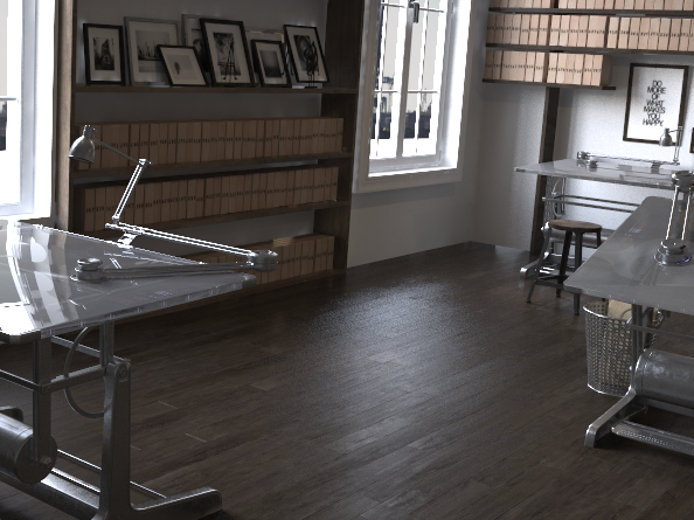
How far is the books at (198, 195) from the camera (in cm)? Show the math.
Edge pixels: (199, 177), (199, 217)
Actual size ≈ 23.3 cm
Size in pixels = 217 − 177 = 40 px
Focal length ≈ 1030 px
Depth = focal length × actual size / size in pixels = 1030 × 23.3 / 40 = 600.0 cm
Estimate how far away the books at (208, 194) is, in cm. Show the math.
Edge pixels: (208, 177), (208, 216)
Actual size ≈ 23.2 cm
Size in pixels = 216 − 177 = 39 px
Depth = focal length × actual size / size in pixels = 1030 × 23.2 / 39 = 612.7 cm
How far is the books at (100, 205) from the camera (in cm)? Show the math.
Edge pixels: (98, 186), (98, 231)
Actual size ≈ 23.5 cm
Size in pixels = 231 − 186 = 45 px
Depth = focal length × actual size / size in pixels = 1030 × 23.5 / 45 = 537.9 cm
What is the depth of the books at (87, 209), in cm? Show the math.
Edge pixels: (88, 186), (88, 233)
Actual size ≈ 24.5 cm
Size in pixels = 233 − 186 = 47 px
Depth = focal length × actual size / size in pixels = 1030 × 24.5 / 47 = 536.9 cm
